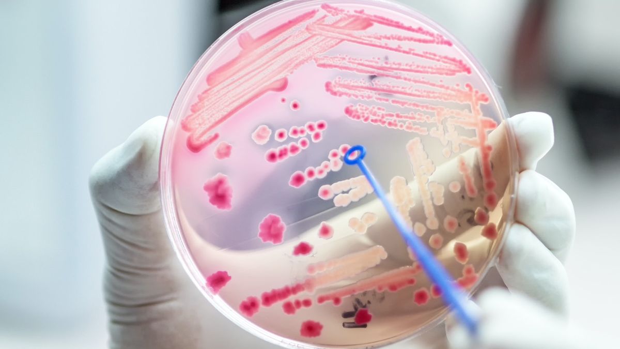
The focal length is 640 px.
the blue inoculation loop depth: 16 centimeters
